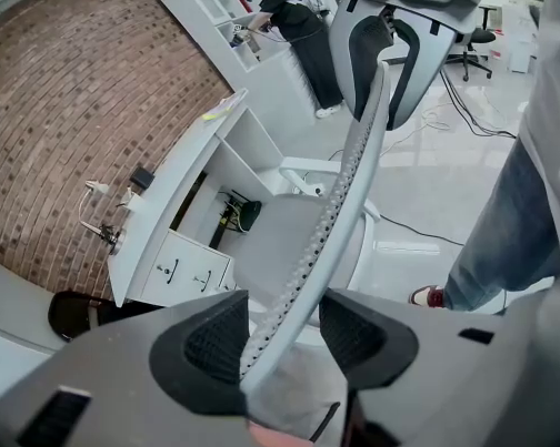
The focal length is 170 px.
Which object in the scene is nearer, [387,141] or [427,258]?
[427,258]

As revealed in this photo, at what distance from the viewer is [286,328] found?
0.268ft

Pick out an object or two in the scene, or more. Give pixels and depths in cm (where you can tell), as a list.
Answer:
- white desk [178, 202]: 64.1 cm
- thin perforated backrest [351, 183]

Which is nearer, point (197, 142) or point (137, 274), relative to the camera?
point (137, 274)

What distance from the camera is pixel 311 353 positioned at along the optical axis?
762mm

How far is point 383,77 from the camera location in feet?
0.349

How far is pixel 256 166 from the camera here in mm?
1448

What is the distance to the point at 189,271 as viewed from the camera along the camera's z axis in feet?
2.374

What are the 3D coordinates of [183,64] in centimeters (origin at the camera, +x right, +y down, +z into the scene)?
(-81.6, -129.8, 91.7)

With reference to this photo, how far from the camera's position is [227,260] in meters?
0.913

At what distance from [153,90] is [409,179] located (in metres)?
1.846

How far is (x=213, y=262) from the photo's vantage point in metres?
0.836

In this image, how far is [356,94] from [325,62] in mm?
1568

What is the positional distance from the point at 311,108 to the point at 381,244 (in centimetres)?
145.0

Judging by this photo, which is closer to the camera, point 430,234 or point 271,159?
point 430,234

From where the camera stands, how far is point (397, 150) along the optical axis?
96.1 centimetres

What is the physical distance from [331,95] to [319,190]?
1123mm

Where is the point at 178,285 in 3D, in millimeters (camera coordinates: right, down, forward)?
(-453, 289, 679)
